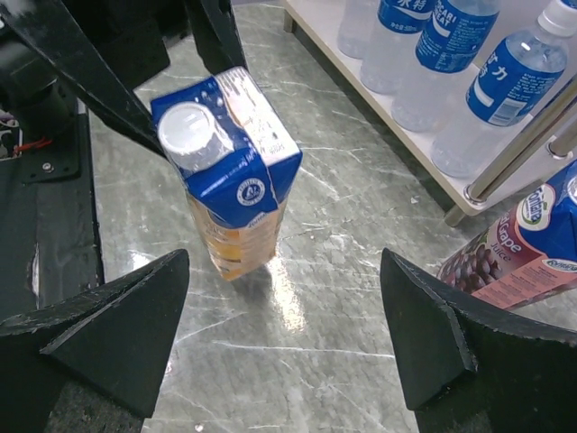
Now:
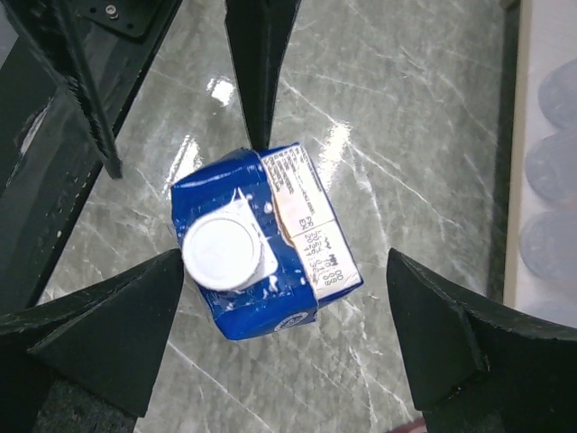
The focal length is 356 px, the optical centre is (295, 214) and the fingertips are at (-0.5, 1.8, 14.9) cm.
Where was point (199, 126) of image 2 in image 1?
[155, 198]
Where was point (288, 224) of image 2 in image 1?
[237, 114]
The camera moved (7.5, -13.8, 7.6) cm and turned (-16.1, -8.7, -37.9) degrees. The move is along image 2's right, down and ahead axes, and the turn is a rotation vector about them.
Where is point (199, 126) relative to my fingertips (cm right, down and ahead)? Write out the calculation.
Match in image 1: (155, 198)
Lens distortion: small
Without the rotation = (155, 198) rotated by (16.1, 8.7, 37.9) degrees = (275, 33)
Disparity in y = 33 - 126 = -93 px
Pixels from centre = 33 - 214 = -181 px
Depth = (focal length * move down - pixels from centre * move ahead) / disparity = (356 * (-13.8) - (-181) * 7.6) / (-93) = (-4912.8 - (-1375.6)) / (-93) = -3537.2 / (-93) = 38.0 cm
Right of the camera = (x - centre x) * depth / focal length = (199 - 295) * 38.0 / 356 = -10.2 cm
Down from the camera = (y - centre y) * depth / focal length = (126 - 214) * 38.0 / 356 = -9.4 cm
Offset = (right, down, depth) - fingertips = (-10.2, -9.4, 38.0) - (-0.5, 1.8, 14.9) = (-9.7, -11.2, 23.1) cm
Between the fingers? no
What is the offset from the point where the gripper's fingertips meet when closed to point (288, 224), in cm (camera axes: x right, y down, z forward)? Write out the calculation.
Match in image 1: (237, 114)
Lens distortion: small
Without the rotation = (237, 114) rotated by (16.1, 8.7, 37.9) degrees = (403, 1)
Disparity in y = 1 - 224 = -223 px
Pixels from centre = 1 - 214 = -213 px
Depth = (focal length * move down - pixels from centre * move ahead) / disparity = (356 * (-13.8) - (-213) * 7.6) / (-223) = (-4912.8 - (-1618.8)) / (-223) = -3294 / (-223) = 14.8 cm
Right of the camera = (x - centre x) * depth / focal length = (288 - 295) * 14.8 / 356 = -0.3 cm
Down from the camera = (y - centre y) * depth / focal length = (224 - 214) * 14.8 / 356 = 0.4 cm
Offset = (right, down, depth) - fingertips = (-0.3, 0.4, 14.8) - (-0.5, 1.8, 14.9) = (0.2, -1.4, -0.1) cm
Between the fingers? maybe
